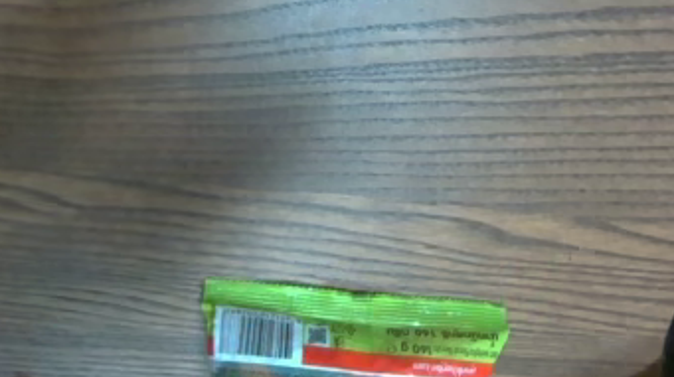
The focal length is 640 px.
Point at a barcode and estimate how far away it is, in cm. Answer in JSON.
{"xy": [255, 336], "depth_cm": 27.5}
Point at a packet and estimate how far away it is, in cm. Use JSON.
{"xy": [352, 370], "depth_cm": 27.3}
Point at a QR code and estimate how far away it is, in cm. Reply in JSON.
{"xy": [317, 330], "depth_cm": 28.1}
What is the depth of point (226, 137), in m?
0.280
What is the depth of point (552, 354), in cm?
31.8
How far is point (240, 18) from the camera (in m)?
0.272
